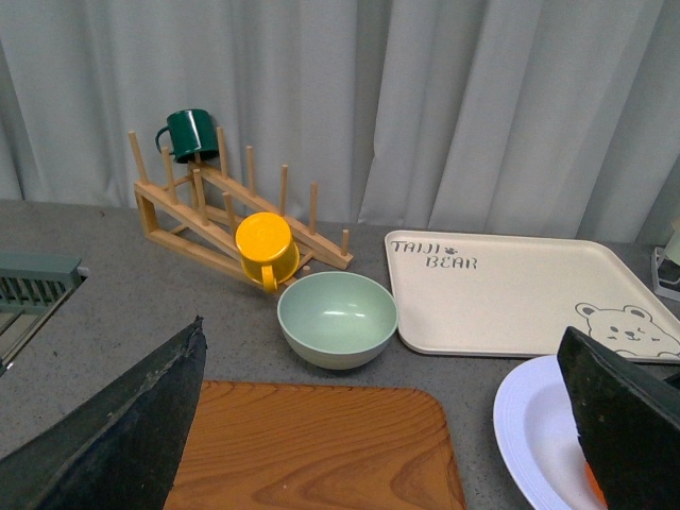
Which is the shorter reach from the fingertips, the wooden cutting board at (270, 445) or the pale green bowl at (336, 313)?
the wooden cutting board
